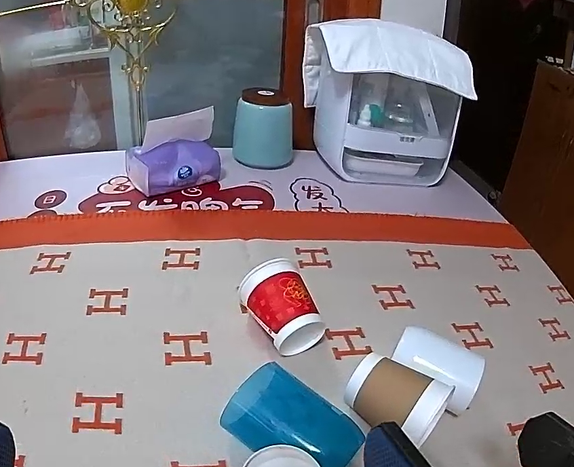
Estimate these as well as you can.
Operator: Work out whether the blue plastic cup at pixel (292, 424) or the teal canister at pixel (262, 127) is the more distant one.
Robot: the teal canister
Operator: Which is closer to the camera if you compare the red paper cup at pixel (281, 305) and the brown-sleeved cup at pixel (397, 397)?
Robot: the brown-sleeved cup
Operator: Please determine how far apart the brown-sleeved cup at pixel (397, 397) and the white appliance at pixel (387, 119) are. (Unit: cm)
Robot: 53.3 cm
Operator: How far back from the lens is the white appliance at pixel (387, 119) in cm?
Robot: 72.2 cm
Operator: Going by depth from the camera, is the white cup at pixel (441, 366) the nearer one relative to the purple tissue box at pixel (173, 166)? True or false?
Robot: true
